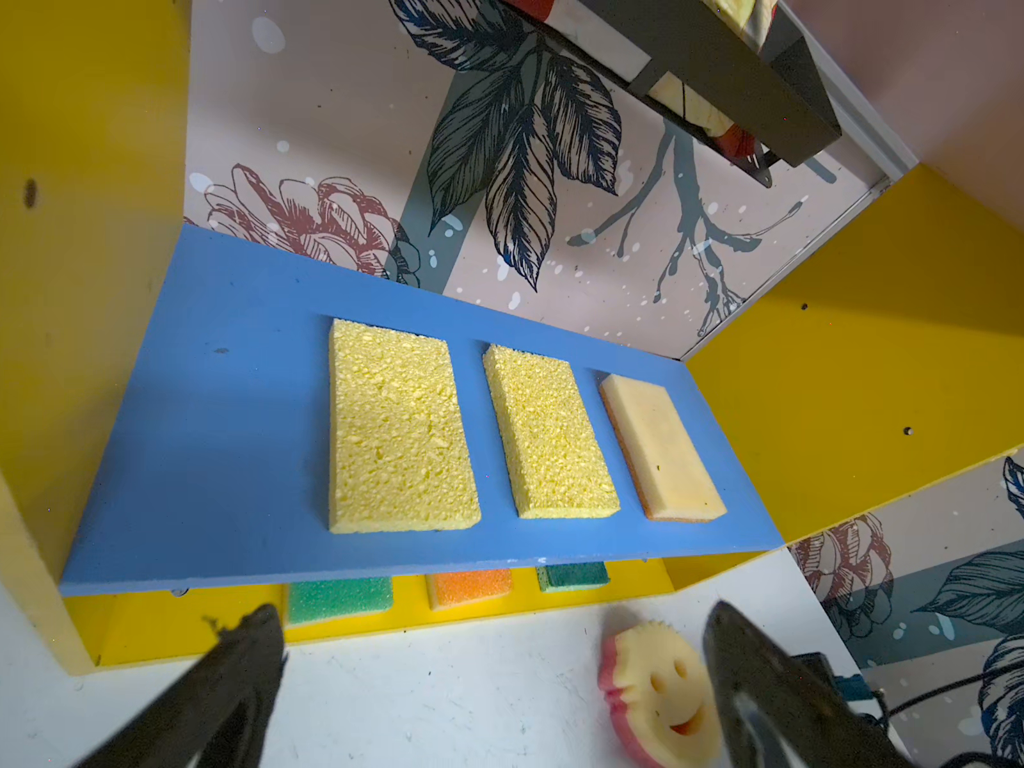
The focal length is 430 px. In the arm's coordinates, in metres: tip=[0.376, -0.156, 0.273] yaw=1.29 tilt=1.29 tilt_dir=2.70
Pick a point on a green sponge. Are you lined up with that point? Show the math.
Green sponge: at (594, 577)
Where the gripper would land, going straight down: (342, 720)
Gap right in the picture ≈ 0.239 m
Gap up in the picture ≈ 0.131 m
Picture right, in the arm's axes = (cos(yaw), sin(yaw)) = (cos(1.29), sin(1.29)) = (0.277, 0.961)
Picture up, in the arm's axes = (-sin(yaw), cos(yaw)) = (-0.961, 0.277)
Move = gap right * picture right + gap up * picture up = 0.239 * (0.277, 0.961) + 0.131 * (-0.961, 0.277) = (-0.060, 0.266) m
Target = tip + move = (0.376, -0.156) + (-0.060, 0.266) = (0.316, 0.110) m
Length of the move = sqrt((-0.060)^2 + 0.266^2) = 0.273 m
Lined up (within 0.02 m)? 0.273 >= 0.02, so no
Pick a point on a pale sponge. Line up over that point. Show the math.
Pale sponge: at (402, 470)
Where the gripper would land, going straight down: (342, 720)
Gap right in the picture ≈ 0.005 m
Gap up in the picture ≈ 0.096 m
Picture right, in the arm's axes = (cos(yaw), sin(yaw)) = (cos(1.29), sin(1.29)) = (0.277, 0.961)
Picture up, in the arm's axes = (-sin(yaw), cos(yaw)) = (-0.961, 0.277)
Move = gap right * picture right + gap up * picture up = 0.005 * (0.277, 0.961) + 0.096 * (-0.961, 0.277) = (-0.091, 0.031) m
Target = tip + move = (0.376, -0.156) + (-0.091, 0.031) = (0.285, -0.125) m
Length of the move = sqrt((-0.091)^2 + 0.031^2) = 0.096 m
Lined up already (within 0.02 m)? 0.096 >= 0.02, so no
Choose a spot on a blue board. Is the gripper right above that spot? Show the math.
Blue board: at (206, 510)
Where the gripper would land, going straight down: (342, 720)
Gap right in the picture ≈ -0.073 m
Gap up in the picture ≈ 0.063 m
Picture right, in the arm's axes = (cos(yaw), sin(yaw)) = (cos(1.29), sin(1.29)) = (0.277, 0.961)
Picture up, in the arm's axes = (-sin(yaw), cos(yaw)) = (-0.961, 0.277)
Move = gap right * picture right + gap up * picture up = -0.073 * (0.277, 0.961) + 0.063 * (-0.961, 0.277) = (-0.081, -0.053) m
Target = tip + move = (0.376, -0.156) + (-0.081, -0.053) = (0.295, -0.209) m
Length of the move = sqrt((-0.081)^2 + (-0.053)^2) = 0.097 m
Lined up (within 0.02 m)? 0.097 >= 0.02, so no
